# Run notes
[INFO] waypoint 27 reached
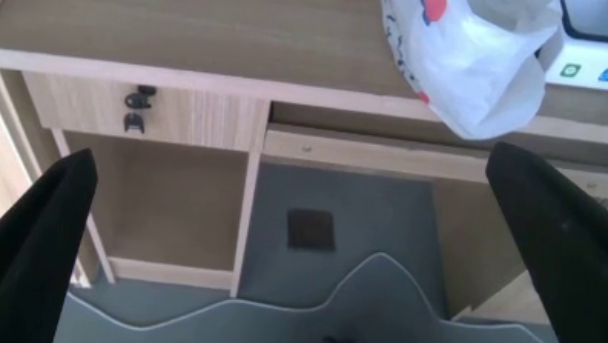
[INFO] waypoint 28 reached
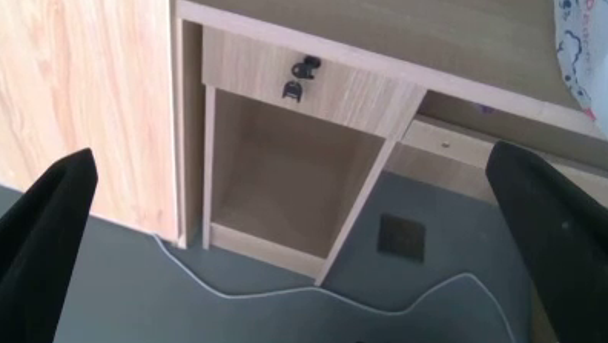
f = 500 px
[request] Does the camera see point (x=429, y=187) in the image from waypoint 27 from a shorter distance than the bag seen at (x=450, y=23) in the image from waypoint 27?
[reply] no
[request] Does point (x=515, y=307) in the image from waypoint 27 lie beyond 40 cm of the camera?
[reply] yes
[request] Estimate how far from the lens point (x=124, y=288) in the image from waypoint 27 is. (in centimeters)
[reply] 103.0
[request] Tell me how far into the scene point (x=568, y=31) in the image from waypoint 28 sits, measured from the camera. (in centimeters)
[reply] 56.8
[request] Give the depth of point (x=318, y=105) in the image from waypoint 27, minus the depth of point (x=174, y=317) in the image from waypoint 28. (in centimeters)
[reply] -47.6
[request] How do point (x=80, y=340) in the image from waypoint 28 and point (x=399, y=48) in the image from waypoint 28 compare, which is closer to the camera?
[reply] point (x=399, y=48) in the image from waypoint 28
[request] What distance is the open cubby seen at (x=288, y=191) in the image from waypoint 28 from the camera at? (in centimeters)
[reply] 109.6
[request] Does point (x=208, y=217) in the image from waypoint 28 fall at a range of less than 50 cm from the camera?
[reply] no
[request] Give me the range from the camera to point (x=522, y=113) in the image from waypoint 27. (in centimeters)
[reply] 51.7
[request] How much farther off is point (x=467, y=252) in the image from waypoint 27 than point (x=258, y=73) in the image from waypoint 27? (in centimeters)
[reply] 55.3
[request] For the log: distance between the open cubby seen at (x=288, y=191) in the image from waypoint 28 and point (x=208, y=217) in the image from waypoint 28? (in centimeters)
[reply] 19.6
